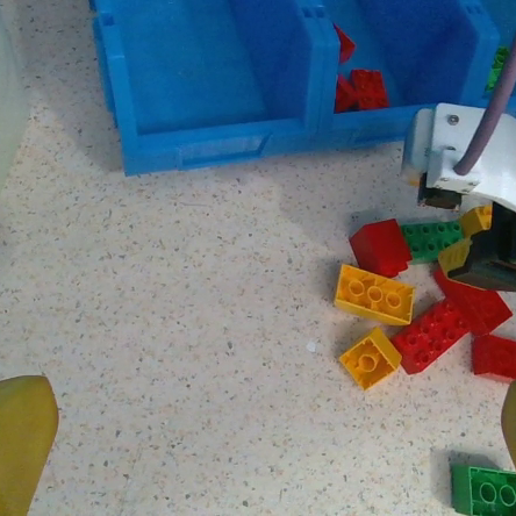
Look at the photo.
Question: When listing objects in order starting from the image's right edge, does the yellow lego at (365, 294) come before or after the gripper?
Answer: before

Question: After mirroring the image top-to-bottom, is the yellow lego at (365, 294) on the right or left side?
Answer: right

